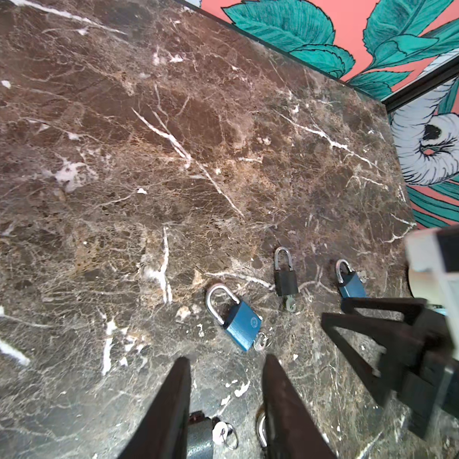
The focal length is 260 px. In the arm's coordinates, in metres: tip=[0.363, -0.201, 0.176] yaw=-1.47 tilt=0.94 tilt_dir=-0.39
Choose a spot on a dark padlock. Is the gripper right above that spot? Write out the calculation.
Dark padlock: at (199, 437)
Going straight down, the gripper lands at: (118, 339)
Gap right in the picture ≈ 0.075 m
Gap up in the picture ≈ -0.078 m
Picture right, in the arm's axes = (cos(yaw), sin(yaw)) = (cos(-1.47), sin(-1.47)) = (0.101, -0.995)
Picture up, in the arm's axes = (-sin(yaw), cos(yaw)) = (0.995, 0.101)
Move = gap right × picture right + gap up × picture up = 0.075 × (0.101, -0.995) + (-0.078) × (0.995, 0.101) = (-0.070, -0.083) m
New position = tip + move = (0.363, -0.201) + (-0.070, -0.083) = (0.293, -0.284) m
Length of the move = √((-0.070)² + (-0.083)²) = 0.109 m
Lined up (within 0.02 m)? 0.109 ≥ 0.02, so no
